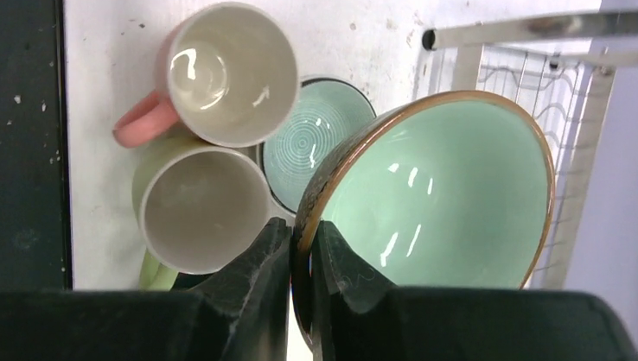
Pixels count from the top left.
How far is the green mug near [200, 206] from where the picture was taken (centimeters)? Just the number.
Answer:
27.8
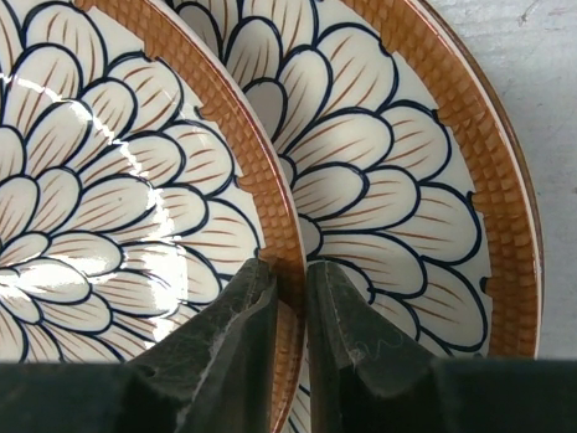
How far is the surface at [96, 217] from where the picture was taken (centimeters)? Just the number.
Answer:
16.8
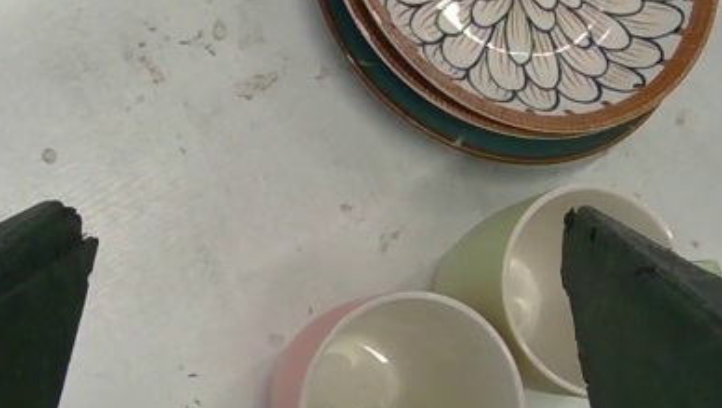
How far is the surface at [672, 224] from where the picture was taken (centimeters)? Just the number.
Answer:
44.6
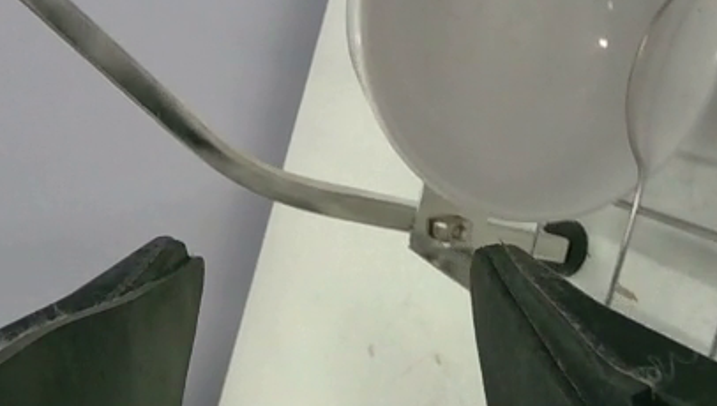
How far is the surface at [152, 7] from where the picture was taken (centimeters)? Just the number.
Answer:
60.2
